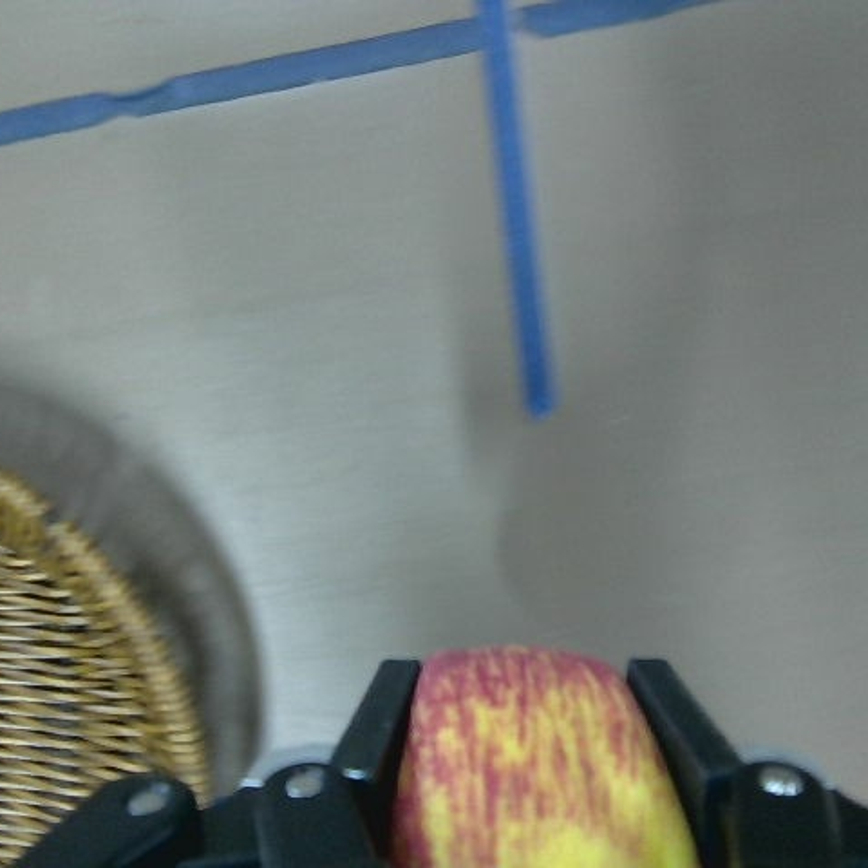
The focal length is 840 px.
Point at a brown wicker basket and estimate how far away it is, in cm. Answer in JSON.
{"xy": [20, 686], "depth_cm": 27.7}
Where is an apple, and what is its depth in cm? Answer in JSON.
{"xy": [534, 767], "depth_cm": 11.5}
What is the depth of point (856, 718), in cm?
27.4
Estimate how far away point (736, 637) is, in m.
0.274
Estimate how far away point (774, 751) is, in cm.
26.6
